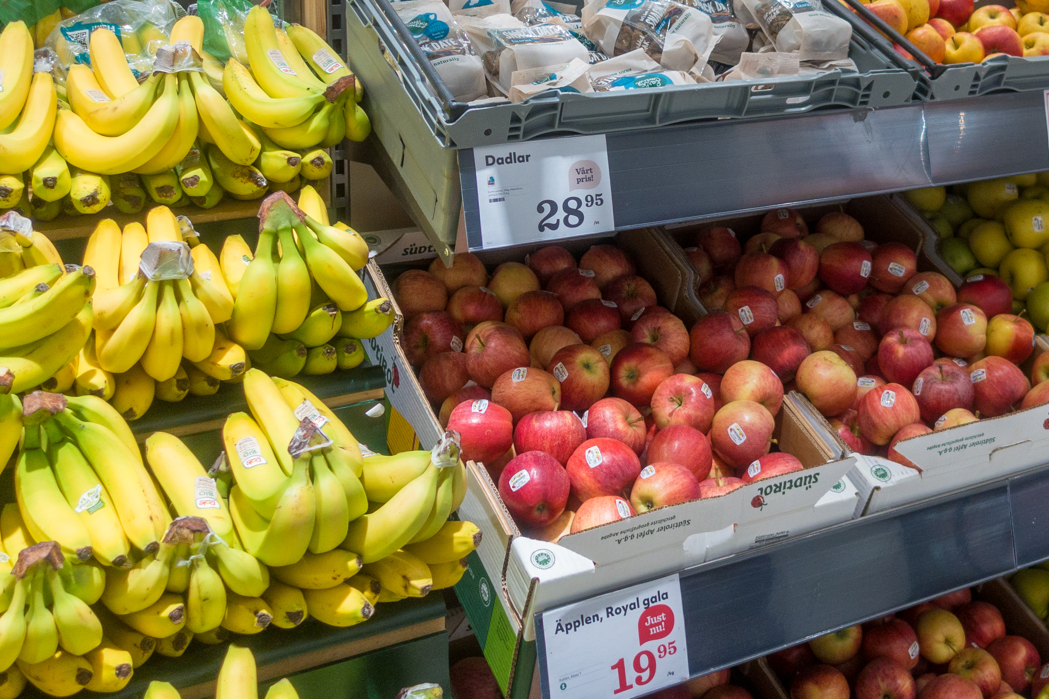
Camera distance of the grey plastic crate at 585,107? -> 1.4 metres
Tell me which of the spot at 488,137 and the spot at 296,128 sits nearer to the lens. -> the spot at 488,137
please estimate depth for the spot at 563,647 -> 1.4 metres
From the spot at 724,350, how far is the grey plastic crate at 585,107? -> 0.4 metres
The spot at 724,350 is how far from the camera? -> 1.7 metres
